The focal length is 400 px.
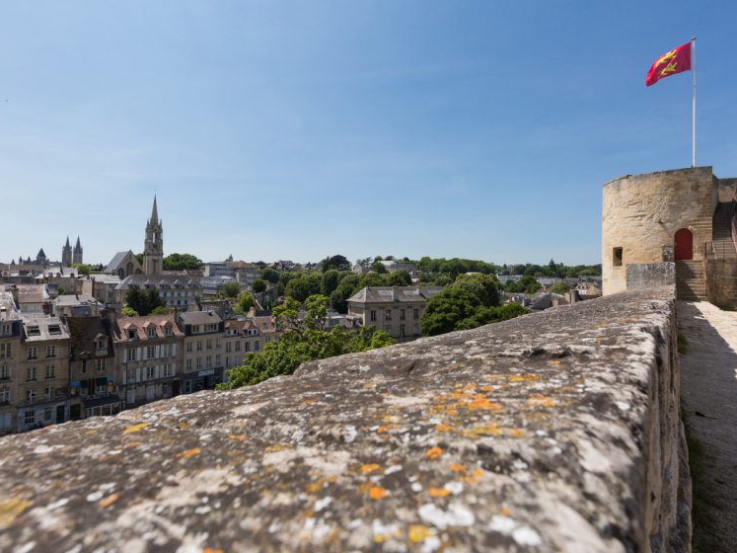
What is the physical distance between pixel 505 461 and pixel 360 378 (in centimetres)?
135

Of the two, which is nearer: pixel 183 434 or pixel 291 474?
pixel 291 474

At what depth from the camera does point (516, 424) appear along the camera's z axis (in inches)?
55.8

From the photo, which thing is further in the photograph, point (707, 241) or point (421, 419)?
point (707, 241)

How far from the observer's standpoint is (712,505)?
11.8 feet

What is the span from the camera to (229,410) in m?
2.05

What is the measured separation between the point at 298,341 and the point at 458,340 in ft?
70.7

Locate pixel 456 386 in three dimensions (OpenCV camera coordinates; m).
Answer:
(0.44, 0.55, 1.99)

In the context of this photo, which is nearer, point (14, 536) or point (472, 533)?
point (472, 533)

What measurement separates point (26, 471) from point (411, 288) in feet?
180

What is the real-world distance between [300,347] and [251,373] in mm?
2812

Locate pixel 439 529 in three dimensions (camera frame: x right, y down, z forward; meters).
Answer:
(0.17, 0.60, 0.95)

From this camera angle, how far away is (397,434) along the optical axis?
148cm

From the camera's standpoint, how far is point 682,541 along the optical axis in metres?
2.38

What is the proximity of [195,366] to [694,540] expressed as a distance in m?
39.3

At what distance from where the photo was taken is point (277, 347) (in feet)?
73.3

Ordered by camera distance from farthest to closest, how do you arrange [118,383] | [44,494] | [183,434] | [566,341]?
[118,383] > [566,341] > [183,434] > [44,494]

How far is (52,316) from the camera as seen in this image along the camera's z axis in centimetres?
2999

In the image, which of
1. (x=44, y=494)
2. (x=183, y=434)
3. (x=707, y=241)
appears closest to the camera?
(x=44, y=494)

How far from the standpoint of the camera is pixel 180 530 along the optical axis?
1.06m

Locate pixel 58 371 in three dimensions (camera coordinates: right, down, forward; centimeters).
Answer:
(-2192, 677, 2846)

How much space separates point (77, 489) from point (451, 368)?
5.97 feet

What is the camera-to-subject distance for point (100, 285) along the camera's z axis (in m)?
80.5
